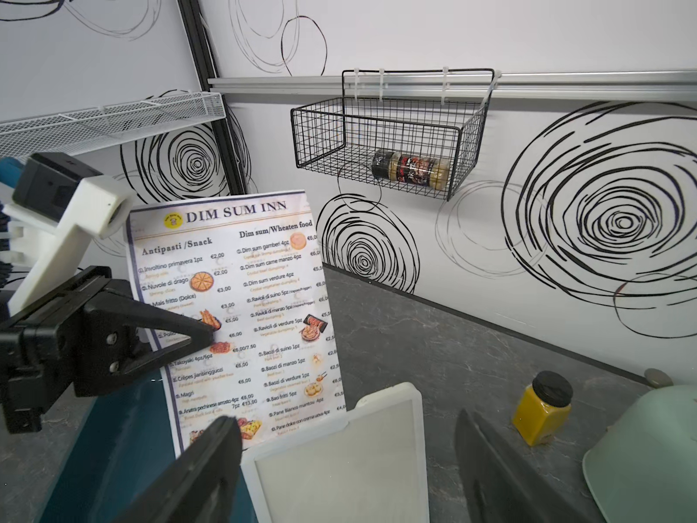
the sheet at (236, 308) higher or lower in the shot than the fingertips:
higher
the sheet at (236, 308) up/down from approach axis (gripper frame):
5.1 cm down
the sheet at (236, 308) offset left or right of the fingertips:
9.1 cm left
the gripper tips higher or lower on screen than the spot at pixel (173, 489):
higher
